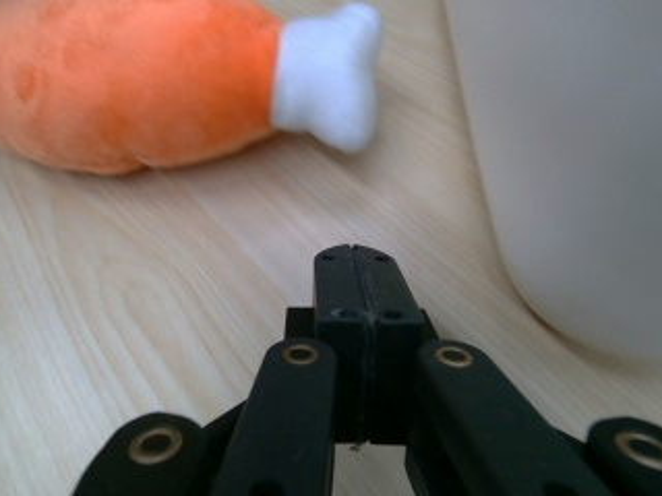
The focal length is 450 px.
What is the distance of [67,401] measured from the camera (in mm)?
124

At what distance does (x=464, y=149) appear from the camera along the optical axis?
0.558 feet

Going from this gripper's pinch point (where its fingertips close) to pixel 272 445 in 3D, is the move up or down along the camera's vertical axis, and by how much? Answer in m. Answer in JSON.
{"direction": "down", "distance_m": 0.016}

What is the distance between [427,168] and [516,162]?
3.0 centimetres

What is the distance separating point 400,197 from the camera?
0.519 ft

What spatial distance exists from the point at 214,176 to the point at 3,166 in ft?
0.278

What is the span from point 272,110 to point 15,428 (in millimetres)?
122

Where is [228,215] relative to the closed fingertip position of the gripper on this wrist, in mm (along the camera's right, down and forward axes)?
(-38, -18, 42)

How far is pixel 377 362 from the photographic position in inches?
2.94

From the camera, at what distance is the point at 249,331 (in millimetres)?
134

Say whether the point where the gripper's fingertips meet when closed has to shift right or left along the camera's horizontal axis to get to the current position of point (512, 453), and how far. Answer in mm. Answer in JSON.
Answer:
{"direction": "right", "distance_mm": 18}

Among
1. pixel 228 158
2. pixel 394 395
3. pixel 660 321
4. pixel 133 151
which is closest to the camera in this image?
pixel 394 395

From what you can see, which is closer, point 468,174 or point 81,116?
point 81,116

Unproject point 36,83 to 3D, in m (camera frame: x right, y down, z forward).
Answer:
(-0.092, -0.051, 0.134)

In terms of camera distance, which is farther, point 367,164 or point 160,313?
point 367,164

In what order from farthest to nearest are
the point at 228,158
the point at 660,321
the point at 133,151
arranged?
1. the point at 228,158
2. the point at 133,151
3. the point at 660,321

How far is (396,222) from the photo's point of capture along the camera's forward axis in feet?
0.503

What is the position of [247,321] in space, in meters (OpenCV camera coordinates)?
(-0.026, 0.022, 0.136)

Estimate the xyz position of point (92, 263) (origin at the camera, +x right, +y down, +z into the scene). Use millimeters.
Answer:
(-80, 5, 145)

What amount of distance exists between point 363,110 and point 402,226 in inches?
1.58

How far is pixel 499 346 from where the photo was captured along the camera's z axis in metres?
0.132

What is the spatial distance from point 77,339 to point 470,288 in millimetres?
121

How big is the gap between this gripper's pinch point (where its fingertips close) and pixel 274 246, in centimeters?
4.2

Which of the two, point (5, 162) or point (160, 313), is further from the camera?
point (5, 162)

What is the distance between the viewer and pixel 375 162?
16.6 centimetres

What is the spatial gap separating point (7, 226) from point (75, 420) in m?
0.078

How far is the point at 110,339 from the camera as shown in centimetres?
13.3
